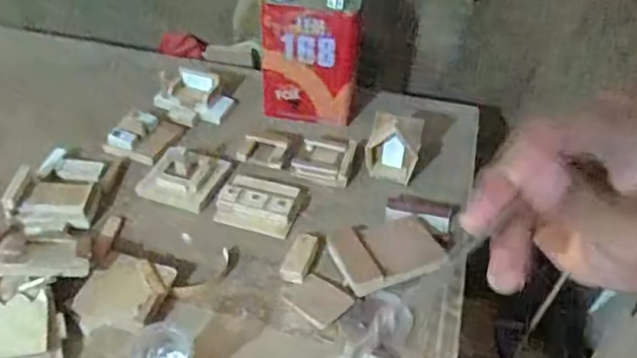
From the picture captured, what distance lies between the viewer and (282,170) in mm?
1031

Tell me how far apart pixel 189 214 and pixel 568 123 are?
0.99 metres

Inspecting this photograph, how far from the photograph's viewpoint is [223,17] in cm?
149.0

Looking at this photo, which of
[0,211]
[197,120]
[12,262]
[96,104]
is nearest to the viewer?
[12,262]

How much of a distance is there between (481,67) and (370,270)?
78.7 centimetres

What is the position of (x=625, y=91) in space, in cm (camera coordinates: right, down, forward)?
(74.6, -21.3, 144.8)

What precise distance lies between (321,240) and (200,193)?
22.5 cm

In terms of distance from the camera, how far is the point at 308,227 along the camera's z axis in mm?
945

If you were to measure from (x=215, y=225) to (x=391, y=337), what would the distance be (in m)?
0.33

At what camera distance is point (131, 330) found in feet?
2.49

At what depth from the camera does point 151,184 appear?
38.43 inches

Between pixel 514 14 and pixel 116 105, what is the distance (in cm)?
89.5

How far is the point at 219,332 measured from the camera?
2.646 ft

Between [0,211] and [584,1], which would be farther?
[584,1]

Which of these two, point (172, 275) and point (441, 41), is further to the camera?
point (441, 41)

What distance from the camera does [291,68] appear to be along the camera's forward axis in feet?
3.62

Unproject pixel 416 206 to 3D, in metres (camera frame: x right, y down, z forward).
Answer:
(0.159, 0.044, 0.960)

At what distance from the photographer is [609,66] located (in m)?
1.39

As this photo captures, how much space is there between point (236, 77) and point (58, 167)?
1.430 ft

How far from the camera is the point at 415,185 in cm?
102.0

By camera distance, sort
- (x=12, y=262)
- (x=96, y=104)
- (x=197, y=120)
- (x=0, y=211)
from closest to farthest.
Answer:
(x=12, y=262) < (x=0, y=211) < (x=197, y=120) < (x=96, y=104)

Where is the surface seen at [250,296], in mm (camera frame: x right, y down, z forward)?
(-96, 166, 843)

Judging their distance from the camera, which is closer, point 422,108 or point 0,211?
point 0,211
